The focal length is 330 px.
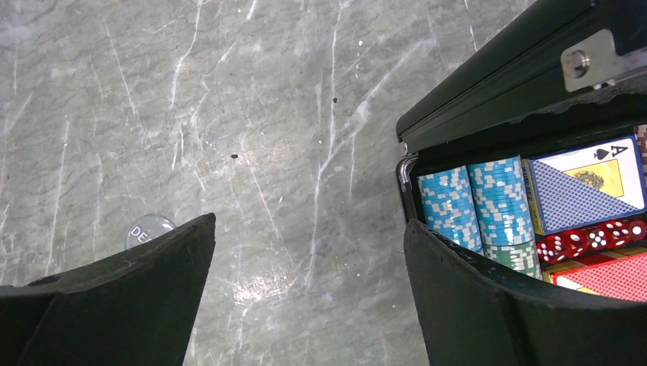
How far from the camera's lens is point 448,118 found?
0.508ft

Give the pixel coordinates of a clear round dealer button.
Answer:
(150, 227)

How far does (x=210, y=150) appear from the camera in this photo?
0.29 metres

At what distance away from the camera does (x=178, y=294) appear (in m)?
0.11

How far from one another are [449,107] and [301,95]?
0.17 m

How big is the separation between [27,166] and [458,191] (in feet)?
1.22

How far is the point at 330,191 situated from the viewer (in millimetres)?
298

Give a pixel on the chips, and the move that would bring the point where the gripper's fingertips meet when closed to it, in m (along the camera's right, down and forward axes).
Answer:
[481,198], offset (0.134, -0.006, 0.115)

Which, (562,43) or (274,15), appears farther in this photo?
(274,15)

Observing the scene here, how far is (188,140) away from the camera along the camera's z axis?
0.966ft

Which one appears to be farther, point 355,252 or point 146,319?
point 355,252

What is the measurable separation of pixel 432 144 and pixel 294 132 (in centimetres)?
14.1

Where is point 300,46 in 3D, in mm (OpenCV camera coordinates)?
(-20, -124, 292)

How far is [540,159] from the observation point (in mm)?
266

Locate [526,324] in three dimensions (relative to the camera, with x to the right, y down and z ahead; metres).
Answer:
(0.038, 0.026, 0.060)

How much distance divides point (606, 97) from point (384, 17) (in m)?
0.19

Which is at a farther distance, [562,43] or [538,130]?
[538,130]

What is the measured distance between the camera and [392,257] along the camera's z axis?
0.990ft

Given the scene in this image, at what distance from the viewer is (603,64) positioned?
7.1 centimetres
